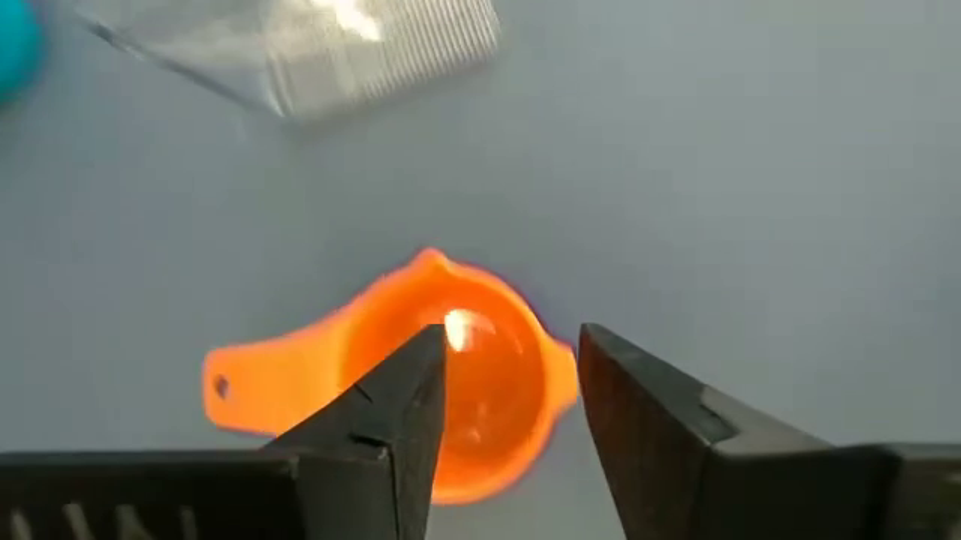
- Measure how far the orange cup at (466,374) is from the gripper's fingertips.
- around 7.7 centimeters
